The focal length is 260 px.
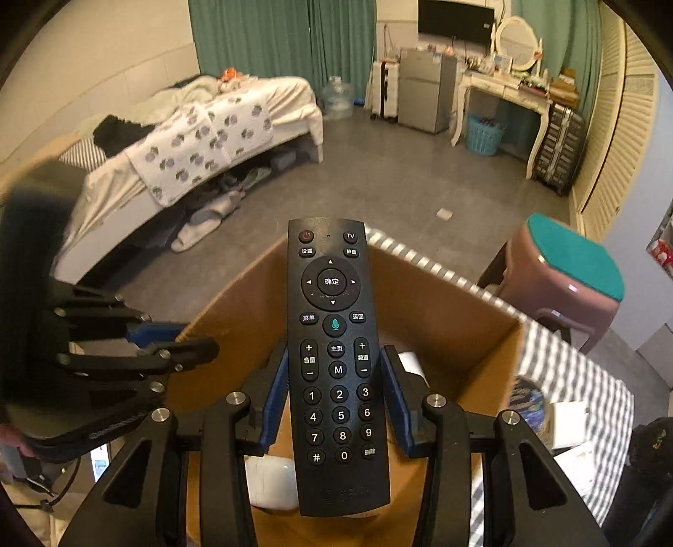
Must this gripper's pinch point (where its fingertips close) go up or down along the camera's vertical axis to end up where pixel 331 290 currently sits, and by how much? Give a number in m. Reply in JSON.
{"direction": "up", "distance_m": 0.033}

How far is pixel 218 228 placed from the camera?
4.057 ft

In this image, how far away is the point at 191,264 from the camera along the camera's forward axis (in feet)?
3.560

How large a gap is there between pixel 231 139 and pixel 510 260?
1.234 metres

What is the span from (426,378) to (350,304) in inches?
5.92

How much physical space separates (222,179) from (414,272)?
149.0 centimetres

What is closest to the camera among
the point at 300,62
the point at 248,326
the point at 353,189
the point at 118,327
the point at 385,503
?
the point at 385,503

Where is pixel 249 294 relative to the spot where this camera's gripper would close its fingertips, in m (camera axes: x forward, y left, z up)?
(0.059, 0.066, 0.028)

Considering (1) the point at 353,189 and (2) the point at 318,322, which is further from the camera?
(1) the point at 353,189

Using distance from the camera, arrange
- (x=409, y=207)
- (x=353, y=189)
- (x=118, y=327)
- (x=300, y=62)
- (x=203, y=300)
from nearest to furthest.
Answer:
(x=118, y=327) → (x=203, y=300) → (x=409, y=207) → (x=353, y=189) → (x=300, y=62)

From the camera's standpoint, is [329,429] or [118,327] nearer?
[329,429]

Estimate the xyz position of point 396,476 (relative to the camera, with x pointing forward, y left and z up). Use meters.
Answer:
(0.167, -0.050, -0.161)

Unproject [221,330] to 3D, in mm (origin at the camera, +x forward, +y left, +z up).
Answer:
(176, 84, -35)

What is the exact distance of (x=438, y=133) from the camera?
2.047 meters

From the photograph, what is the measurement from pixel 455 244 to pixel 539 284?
0.718 meters

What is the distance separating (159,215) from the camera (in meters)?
1.267

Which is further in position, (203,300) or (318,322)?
(203,300)

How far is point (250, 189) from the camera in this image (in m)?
1.459

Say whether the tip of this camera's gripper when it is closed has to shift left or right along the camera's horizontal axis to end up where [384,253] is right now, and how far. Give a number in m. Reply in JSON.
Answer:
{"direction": "right", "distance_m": 0.034}

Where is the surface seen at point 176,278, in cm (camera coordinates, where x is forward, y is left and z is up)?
(103.4, 73.5, 1.8)

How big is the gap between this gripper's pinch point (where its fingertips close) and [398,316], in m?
0.104

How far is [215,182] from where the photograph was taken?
1343mm

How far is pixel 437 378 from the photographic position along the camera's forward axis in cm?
21.8

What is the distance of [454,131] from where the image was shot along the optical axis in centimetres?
194.8

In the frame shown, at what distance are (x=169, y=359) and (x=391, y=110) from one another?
2.717 metres

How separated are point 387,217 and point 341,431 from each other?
119.8 centimetres

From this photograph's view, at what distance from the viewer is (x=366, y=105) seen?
2.475m
